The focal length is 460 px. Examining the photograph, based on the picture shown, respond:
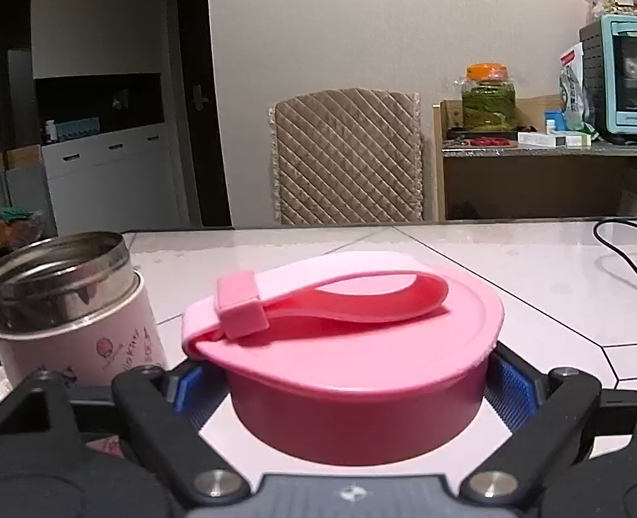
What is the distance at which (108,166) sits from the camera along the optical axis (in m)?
2.506

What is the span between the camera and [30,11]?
1.825 meters

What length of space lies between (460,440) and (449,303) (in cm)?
14.7

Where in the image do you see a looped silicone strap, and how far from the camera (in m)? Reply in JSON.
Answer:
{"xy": [311, 283], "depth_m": 0.119}

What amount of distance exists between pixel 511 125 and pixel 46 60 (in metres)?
2.252

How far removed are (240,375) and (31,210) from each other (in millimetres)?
2557

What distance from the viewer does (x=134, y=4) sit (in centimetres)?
255.0

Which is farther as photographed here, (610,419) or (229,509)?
(610,419)

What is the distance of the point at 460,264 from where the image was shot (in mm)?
482

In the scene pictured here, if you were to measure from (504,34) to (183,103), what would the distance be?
2489 mm

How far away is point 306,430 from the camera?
0.100m

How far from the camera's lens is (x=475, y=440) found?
0.233m

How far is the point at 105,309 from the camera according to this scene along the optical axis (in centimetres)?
18.2

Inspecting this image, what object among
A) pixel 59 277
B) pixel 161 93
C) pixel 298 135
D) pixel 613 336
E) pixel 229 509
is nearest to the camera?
pixel 229 509

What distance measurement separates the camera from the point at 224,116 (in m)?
1.487

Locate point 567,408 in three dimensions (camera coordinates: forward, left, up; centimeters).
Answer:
(7.8, -4.7, -3.0)

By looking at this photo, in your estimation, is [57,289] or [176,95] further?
[176,95]

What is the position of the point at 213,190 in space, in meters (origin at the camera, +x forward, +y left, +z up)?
(3.218, 0.738, 0.470)
